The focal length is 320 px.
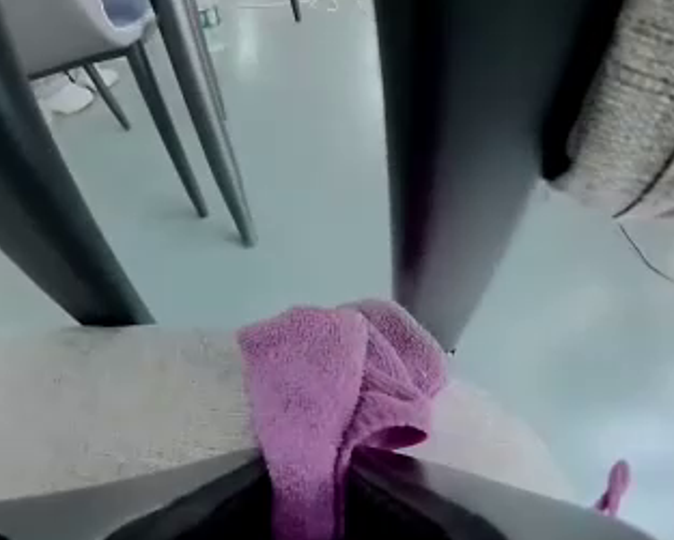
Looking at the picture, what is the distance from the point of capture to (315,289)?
24.53 inches

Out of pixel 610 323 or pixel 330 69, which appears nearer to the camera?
pixel 610 323

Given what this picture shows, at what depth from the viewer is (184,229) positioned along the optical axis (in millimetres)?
673

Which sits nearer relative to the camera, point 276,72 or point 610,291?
point 610,291

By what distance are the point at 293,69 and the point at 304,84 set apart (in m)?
0.11

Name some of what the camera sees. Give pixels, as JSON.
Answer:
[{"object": "seat", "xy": [61, 411]}, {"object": "cloth", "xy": [319, 411]}]

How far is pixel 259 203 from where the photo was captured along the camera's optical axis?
2.356 feet

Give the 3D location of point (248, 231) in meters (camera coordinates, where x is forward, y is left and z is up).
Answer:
(0.621, 0.172, 0.077)

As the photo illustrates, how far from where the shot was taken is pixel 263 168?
0.77 meters

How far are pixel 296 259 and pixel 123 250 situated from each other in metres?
0.39

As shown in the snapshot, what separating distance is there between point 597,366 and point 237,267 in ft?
2.65

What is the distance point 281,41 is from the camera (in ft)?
3.67

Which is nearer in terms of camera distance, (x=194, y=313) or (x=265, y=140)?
(x=194, y=313)

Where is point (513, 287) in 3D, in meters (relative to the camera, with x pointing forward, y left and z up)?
(0.669, -0.386, -0.034)

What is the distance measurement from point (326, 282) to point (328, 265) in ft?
0.13

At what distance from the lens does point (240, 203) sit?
1.821 feet

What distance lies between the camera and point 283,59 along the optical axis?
3.430 feet

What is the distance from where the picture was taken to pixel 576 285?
0.69 metres
